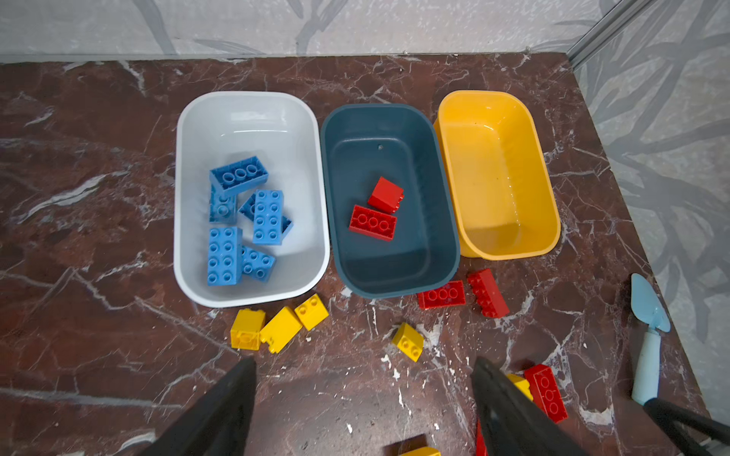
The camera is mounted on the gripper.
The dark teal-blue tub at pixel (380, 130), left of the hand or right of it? Going by the photo, right.
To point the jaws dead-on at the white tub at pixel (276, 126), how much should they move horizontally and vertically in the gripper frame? Shift 12.6 centimetres to the left and 4.1 centimetres up.
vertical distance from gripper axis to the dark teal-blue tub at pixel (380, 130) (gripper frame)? Moving 3.3 centimetres up aligns it.
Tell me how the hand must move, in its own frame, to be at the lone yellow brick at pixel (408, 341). The hand-frame displacement from the fingertips to the lone yellow brick at pixel (408, 341) is 5.9 centimetres to the right, 18.5 centimetres down and 17.0 centimetres forward.
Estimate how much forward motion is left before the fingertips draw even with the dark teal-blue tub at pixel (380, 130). About 36.1 centimetres, forward only.
